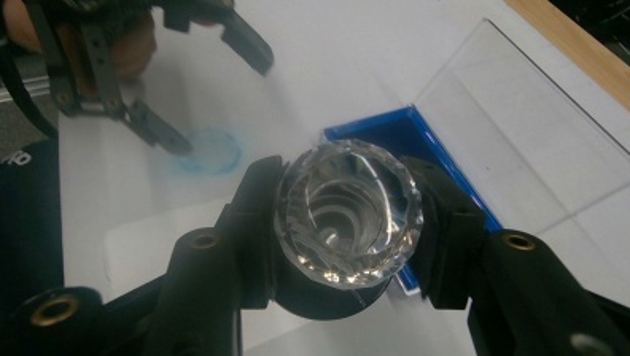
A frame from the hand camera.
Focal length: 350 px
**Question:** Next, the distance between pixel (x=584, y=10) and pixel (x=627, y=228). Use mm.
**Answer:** 1656 mm

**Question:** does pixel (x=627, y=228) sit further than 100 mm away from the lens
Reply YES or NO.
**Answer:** YES

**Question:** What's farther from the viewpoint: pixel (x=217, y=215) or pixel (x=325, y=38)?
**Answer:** pixel (x=325, y=38)

